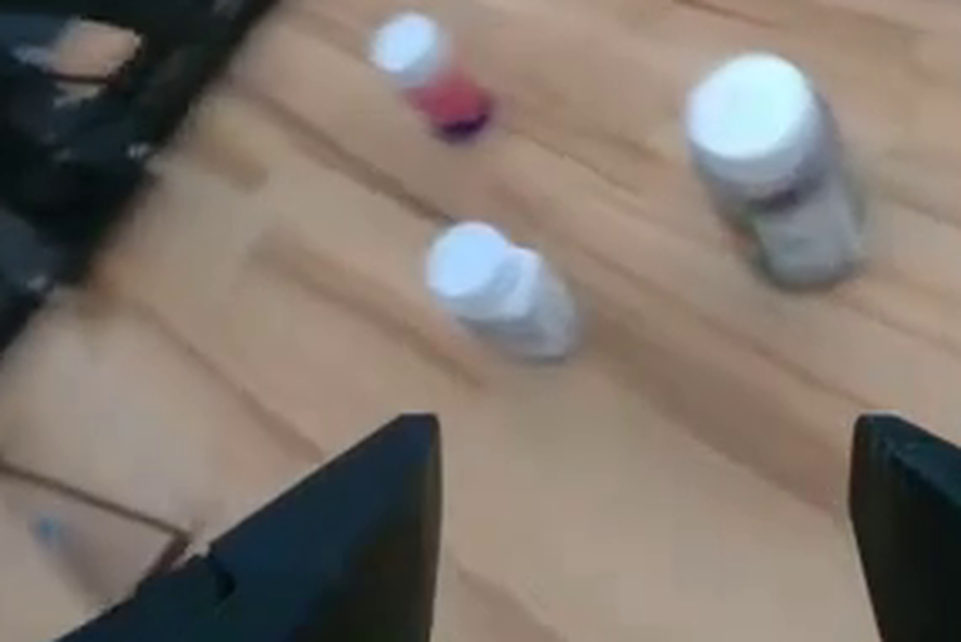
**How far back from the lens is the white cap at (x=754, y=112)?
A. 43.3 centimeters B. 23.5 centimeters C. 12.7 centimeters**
A

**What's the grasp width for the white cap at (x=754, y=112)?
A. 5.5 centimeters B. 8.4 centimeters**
A

